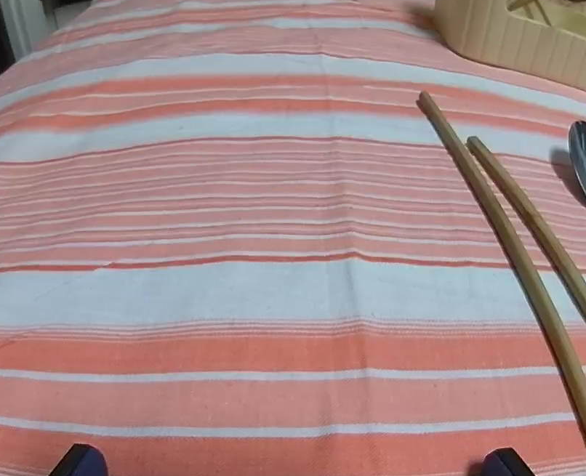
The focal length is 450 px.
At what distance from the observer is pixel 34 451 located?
102mm

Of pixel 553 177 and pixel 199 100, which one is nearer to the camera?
pixel 553 177

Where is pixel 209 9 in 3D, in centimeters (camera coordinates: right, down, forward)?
(-8.0, -23.2, 40.3)

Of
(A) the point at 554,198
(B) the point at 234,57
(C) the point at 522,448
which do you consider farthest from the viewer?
(B) the point at 234,57

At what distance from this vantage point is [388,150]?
0.210 meters

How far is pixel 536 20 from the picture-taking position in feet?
0.950

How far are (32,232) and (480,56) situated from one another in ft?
1.098

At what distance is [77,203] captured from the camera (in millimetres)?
181

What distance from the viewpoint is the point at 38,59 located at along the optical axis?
34.7 cm

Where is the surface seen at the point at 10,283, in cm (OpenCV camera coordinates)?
(-10.8, 1.3, 14.8)

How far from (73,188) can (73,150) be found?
37 millimetres

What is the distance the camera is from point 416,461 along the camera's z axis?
0.104 metres

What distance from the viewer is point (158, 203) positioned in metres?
0.179

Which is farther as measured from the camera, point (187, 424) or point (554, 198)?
point (554, 198)

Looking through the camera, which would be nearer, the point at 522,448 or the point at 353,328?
the point at 522,448

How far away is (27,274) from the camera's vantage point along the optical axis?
0.151 m

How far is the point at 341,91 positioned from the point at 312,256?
5.42 inches

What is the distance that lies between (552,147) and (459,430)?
193mm

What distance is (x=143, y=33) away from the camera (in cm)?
35.9

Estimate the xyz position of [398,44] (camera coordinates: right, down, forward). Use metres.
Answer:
(0.082, -0.156, 0.327)

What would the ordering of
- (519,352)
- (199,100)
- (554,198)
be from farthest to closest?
1. (199,100)
2. (554,198)
3. (519,352)

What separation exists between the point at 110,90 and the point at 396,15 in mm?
280

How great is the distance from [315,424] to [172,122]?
17.5 cm
